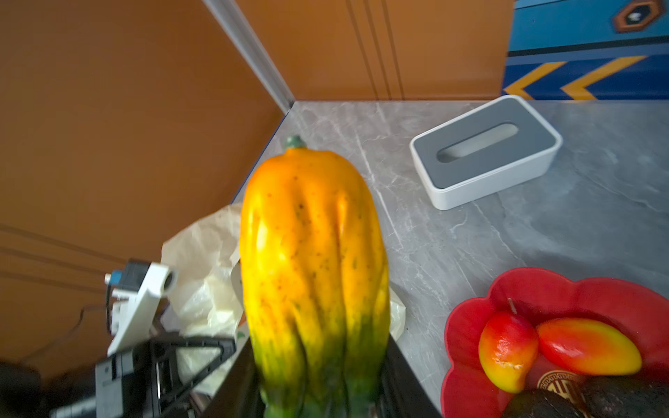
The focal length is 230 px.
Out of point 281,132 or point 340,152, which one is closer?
point 340,152

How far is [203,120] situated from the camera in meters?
0.64

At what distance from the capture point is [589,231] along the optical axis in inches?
12.29

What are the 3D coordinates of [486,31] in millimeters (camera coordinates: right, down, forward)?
(272, -273, 398)

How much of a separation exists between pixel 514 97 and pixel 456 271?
0.28m

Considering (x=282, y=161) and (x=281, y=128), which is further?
(x=281, y=128)

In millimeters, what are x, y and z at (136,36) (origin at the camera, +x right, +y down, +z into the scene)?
(-404, -332, 498)

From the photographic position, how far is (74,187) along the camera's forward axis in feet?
1.56

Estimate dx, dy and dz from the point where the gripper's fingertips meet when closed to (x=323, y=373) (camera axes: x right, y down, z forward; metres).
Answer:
(0.000, -0.006, -0.029)

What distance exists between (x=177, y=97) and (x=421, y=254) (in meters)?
0.65

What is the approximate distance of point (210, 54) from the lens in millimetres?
617

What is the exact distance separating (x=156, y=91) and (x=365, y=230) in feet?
2.21

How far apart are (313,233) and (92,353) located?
2.684ft

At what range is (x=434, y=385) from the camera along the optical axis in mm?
308

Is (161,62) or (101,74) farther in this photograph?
(161,62)

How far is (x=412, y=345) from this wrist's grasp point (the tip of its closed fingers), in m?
0.31

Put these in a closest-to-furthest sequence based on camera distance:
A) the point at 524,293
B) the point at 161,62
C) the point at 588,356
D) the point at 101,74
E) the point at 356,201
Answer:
the point at 356,201 → the point at 588,356 → the point at 524,293 → the point at 101,74 → the point at 161,62

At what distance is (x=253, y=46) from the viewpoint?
67.8 centimetres

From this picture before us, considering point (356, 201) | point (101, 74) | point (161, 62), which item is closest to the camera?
point (356, 201)

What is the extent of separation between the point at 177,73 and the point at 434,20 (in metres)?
0.57

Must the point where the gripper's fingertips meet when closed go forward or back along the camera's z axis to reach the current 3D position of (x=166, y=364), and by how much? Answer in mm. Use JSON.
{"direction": "forward", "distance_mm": 145}

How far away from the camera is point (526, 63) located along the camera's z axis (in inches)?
16.10

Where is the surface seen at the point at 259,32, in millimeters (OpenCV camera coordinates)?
(-184, -438, 646)

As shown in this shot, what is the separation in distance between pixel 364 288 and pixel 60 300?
742mm

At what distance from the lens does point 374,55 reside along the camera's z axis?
0.54 m

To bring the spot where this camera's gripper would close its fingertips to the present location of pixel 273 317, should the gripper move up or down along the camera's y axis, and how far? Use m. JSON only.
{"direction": "up", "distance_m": 0.022}

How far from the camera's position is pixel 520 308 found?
0.943ft
